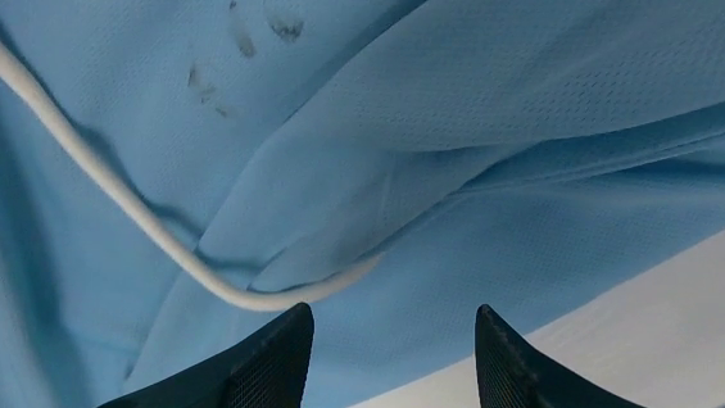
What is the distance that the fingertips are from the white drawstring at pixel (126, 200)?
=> 10.4 cm
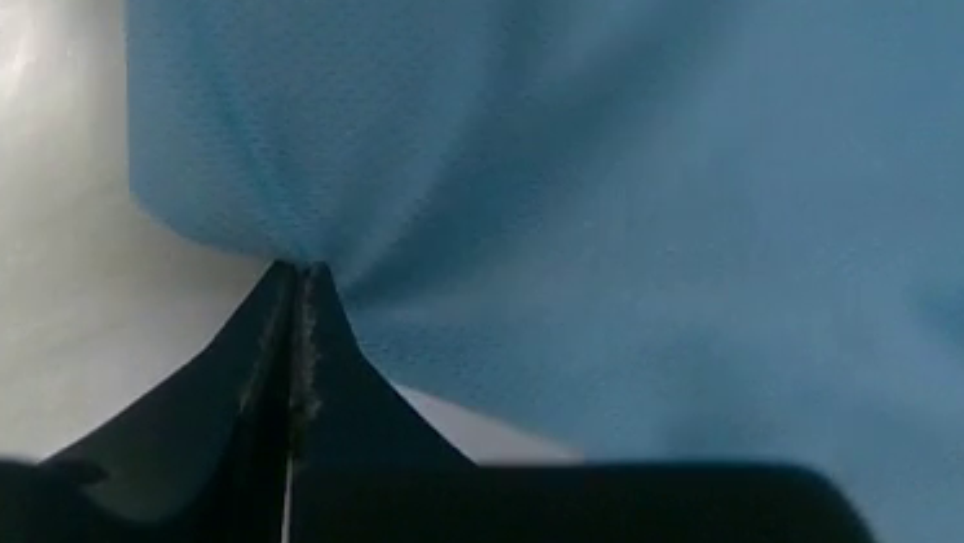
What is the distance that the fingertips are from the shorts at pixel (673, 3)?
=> 6.6 cm
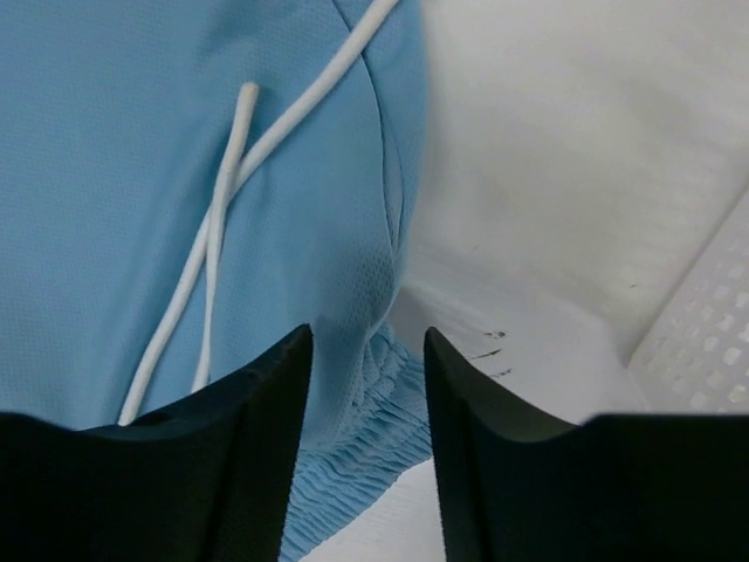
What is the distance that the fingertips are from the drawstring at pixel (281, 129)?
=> 8.3 cm
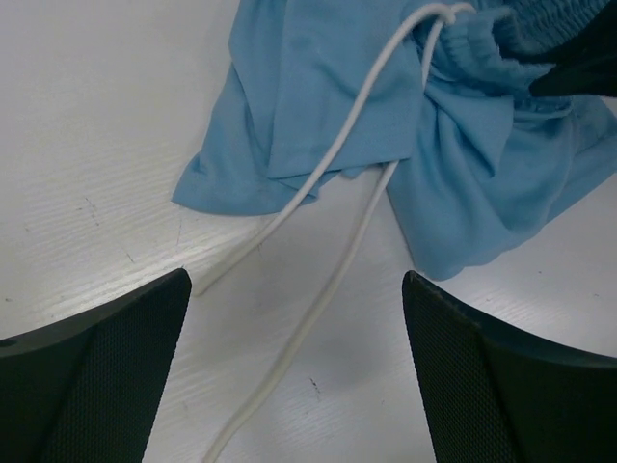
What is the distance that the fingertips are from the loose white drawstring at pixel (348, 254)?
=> 12.2 cm
